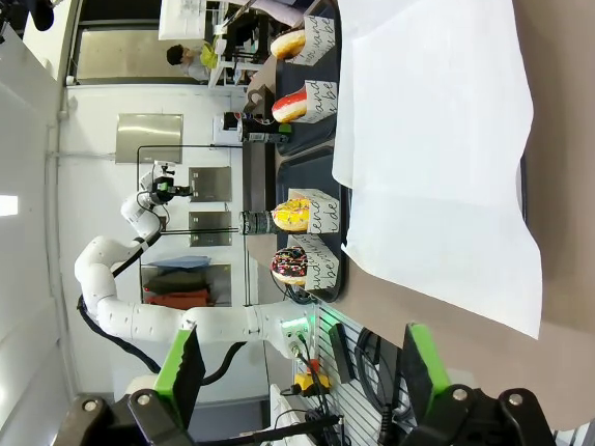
**Question:** Any idea how far the white paper at <435, 126> is from the donuts at <295, 216>?
**Answer:** 0.27 m

**Question:** What's the range from the camera to the white paper at <435, 126>?
**Answer:** 0.34 m

**Question:** Which is nearer to us in this shot, the surface at <58, 345> or the donuts at <295, 216>?
**Answer:** the donuts at <295, 216>

**Question:** From where this photo was taken, how far away is the surface at <265, 24>?
**Answer:** 2.69 m

**Question:** When you look at this picture and think about how far things are from the camera, which would you say is nearer, the surface at <79, 129> or the surface at <230, 65>?
**Answer:** the surface at <230, 65>

**Question:** closer one? the surface at <133, 363> / the surface at <247, 323>
**Answer:** the surface at <247, 323>

